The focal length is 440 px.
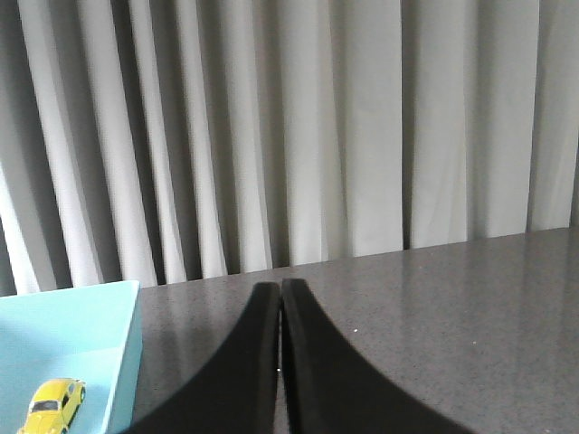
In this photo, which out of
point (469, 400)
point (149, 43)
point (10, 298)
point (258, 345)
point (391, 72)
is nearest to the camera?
point (258, 345)

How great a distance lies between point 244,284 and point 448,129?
0.502m

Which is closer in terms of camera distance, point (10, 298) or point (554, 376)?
point (554, 376)

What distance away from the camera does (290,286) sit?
108 millimetres

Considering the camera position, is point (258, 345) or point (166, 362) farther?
point (166, 362)

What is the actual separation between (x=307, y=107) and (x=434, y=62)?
25.5cm

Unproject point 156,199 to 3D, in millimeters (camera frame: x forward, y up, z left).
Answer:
(843, -5, 252)

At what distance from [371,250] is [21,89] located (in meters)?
0.722

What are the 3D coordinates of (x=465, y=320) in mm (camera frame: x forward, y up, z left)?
(679, -188, -267)

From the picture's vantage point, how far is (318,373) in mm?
72

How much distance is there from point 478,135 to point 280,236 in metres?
0.454

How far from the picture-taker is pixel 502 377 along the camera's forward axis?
0.543 metres

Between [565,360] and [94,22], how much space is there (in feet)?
2.801

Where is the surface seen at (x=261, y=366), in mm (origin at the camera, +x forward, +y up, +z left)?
(75, -29, 5)

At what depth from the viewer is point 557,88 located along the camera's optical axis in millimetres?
889

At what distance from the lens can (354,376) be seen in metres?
0.072

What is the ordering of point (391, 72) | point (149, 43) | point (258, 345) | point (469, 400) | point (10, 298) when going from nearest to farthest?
point (258, 345) < point (469, 400) < point (10, 298) < point (149, 43) < point (391, 72)

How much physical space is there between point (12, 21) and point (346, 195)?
0.665 meters

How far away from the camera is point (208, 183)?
2.748 ft

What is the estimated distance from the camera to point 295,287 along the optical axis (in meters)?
0.107

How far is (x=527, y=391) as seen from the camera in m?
0.514

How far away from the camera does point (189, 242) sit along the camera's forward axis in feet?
2.899

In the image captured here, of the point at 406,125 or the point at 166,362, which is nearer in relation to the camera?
the point at 166,362
